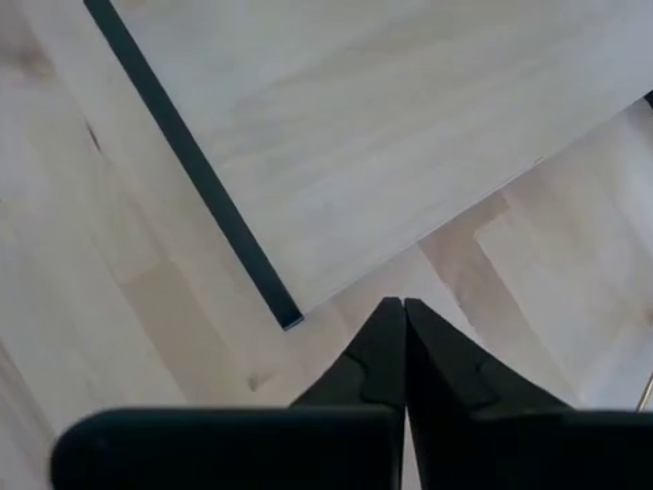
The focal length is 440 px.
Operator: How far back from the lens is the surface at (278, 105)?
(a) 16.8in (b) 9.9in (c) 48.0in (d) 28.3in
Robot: b
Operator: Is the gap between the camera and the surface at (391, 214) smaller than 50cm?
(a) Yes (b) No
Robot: a
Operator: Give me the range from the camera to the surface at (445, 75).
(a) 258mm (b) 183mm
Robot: a
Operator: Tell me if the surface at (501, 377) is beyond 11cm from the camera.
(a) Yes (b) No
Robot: b
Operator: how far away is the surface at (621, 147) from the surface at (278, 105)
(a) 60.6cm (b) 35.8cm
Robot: b
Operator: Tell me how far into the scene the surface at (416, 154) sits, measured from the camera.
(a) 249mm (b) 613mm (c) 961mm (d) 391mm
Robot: a
